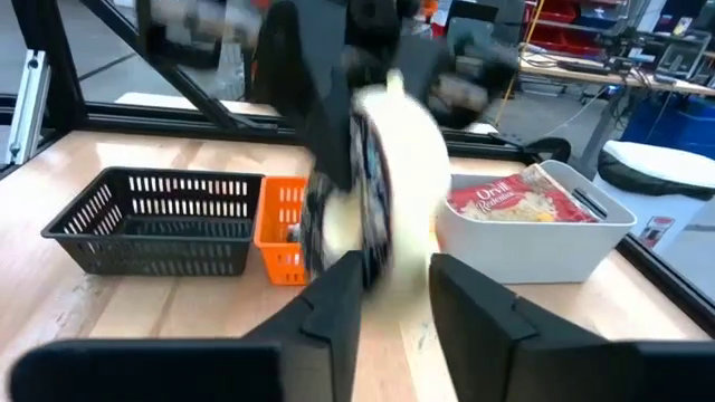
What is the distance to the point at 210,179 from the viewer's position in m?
0.364

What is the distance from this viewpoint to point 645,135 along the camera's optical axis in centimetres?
241.0

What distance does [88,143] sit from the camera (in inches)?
19.14

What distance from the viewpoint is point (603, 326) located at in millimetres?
326

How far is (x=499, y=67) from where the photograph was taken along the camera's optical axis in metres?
0.194

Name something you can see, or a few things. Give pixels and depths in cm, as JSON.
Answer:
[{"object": "doughnut", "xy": [385, 190], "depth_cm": 10.5}]

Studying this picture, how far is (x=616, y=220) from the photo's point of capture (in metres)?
0.355

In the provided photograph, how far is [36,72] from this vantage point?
1.479ft

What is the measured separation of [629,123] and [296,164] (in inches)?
115.79

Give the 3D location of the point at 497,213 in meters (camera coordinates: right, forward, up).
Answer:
(0.144, 0.373, -0.012)

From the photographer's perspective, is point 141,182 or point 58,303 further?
point 141,182

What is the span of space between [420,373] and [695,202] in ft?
5.550

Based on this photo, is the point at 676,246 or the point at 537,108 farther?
the point at 537,108

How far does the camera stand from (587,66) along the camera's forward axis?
2.210 m

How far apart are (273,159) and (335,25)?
0.388 m

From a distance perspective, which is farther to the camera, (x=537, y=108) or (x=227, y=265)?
(x=537, y=108)

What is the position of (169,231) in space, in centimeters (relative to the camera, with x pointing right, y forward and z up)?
(-19.0, 35.9, -2.9)

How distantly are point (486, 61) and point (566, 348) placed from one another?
18.1 cm
